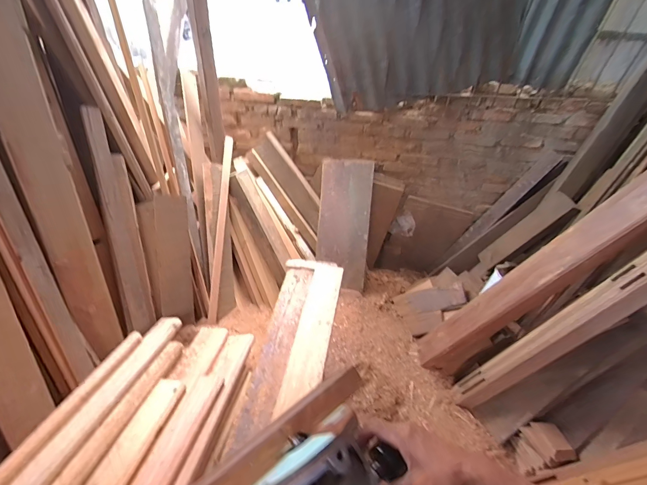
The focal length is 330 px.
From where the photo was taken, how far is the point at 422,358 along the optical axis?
1.54 meters

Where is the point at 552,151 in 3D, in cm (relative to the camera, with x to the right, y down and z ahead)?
(109.4, -43.4, 156.9)

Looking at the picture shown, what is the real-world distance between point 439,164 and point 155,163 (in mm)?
1327

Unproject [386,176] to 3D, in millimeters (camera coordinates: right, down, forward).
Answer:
(342, -361, 1788)

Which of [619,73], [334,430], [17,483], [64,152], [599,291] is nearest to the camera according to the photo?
[334,430]

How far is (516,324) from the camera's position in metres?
1.46

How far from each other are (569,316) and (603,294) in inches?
6.36

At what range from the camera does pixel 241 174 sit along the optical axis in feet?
4.96

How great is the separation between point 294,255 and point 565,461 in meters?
1.38

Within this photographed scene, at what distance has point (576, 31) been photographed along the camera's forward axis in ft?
4.10

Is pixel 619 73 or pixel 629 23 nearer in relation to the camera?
pixel 629 23

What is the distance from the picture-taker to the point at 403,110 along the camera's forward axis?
61.64 inches

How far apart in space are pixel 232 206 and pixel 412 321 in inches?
41.25

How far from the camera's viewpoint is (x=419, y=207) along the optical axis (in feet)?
6.28

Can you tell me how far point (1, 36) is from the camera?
2.499ft

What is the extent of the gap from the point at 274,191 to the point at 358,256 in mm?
590

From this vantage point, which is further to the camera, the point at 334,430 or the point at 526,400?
the point at 526,400

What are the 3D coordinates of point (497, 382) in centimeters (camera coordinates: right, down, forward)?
(71.7, 57.8, 135.1)

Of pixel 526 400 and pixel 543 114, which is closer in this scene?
pixel 526 400

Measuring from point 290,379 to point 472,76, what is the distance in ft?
4.48

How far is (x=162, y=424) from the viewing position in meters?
0.88

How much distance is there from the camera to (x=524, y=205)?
1635mm

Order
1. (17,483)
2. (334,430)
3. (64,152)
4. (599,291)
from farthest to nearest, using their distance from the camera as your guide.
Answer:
(599,291) > (64,152) > (17,483) > (334,430)
